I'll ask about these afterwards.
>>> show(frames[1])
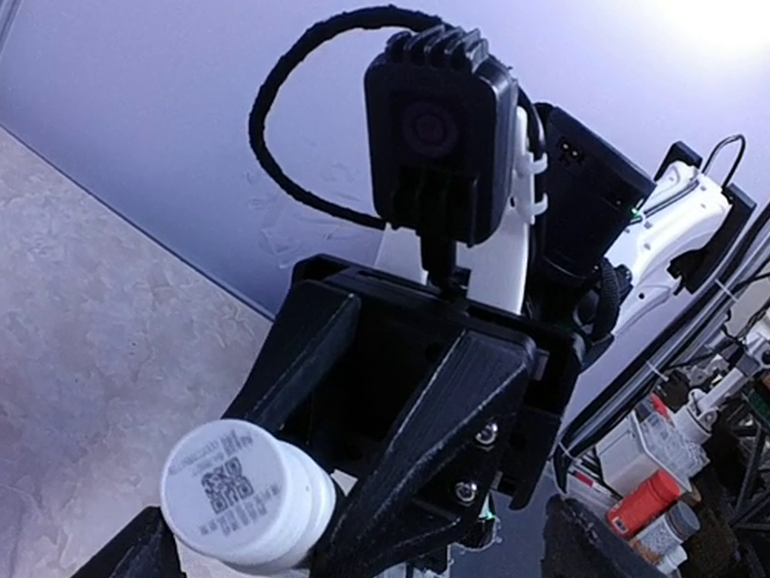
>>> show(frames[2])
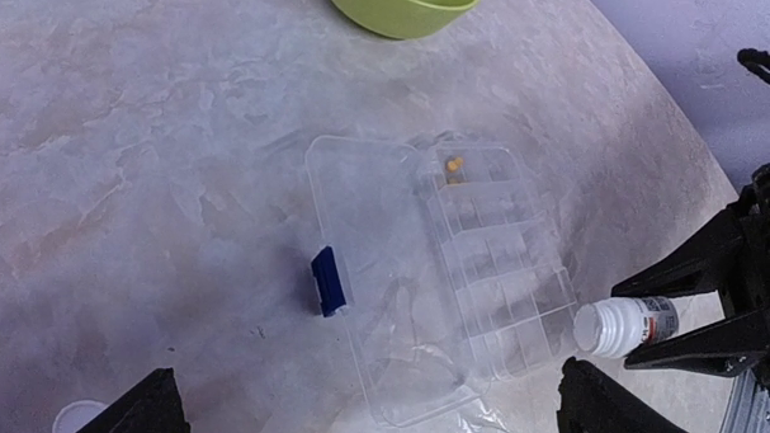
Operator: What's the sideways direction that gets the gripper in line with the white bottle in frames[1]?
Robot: Left
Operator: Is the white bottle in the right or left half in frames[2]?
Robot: Right
